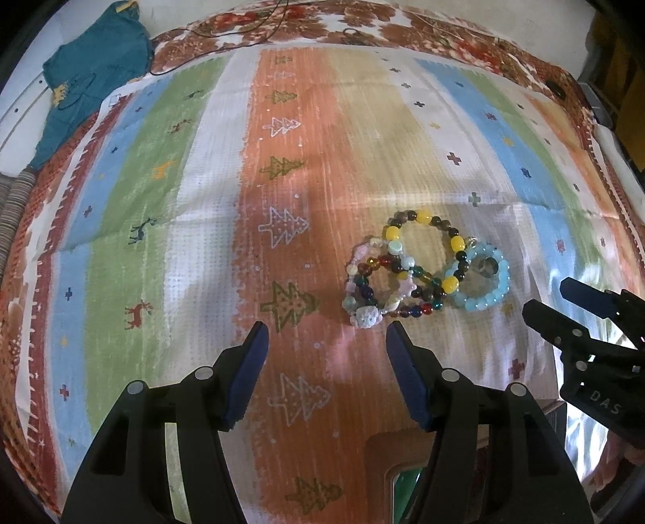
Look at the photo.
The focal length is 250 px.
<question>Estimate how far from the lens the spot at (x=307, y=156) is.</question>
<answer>Around 23.1cm.</answer>
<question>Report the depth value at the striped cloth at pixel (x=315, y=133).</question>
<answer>Around 24.4cm.</answer>
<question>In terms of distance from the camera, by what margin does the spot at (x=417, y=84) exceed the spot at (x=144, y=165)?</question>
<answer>Around 8.0cm.</answer>
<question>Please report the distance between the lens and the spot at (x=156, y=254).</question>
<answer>Around 18.4cm.</answer>
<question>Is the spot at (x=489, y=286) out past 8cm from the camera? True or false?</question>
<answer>True.</answer>
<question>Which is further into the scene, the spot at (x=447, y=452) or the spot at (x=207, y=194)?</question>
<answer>The spot at (x=207, y=194).</answer>
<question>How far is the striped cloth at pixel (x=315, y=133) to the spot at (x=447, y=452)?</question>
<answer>Around 28.1cm.</answer>
